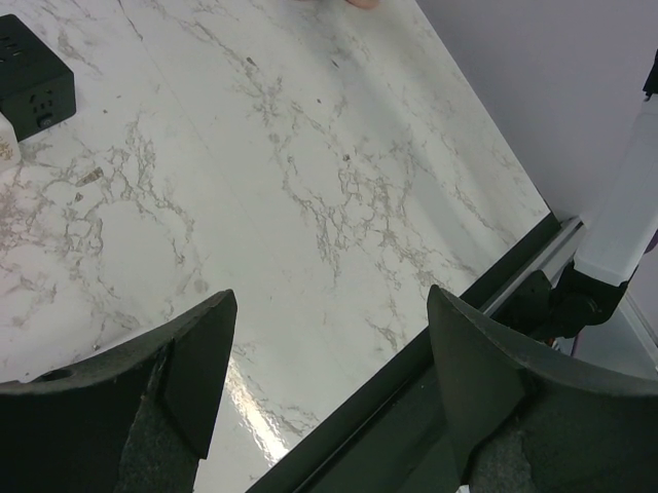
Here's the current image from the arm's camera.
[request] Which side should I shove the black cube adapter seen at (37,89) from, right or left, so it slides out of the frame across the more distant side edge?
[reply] left
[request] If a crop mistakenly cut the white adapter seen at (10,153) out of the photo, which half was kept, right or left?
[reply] right
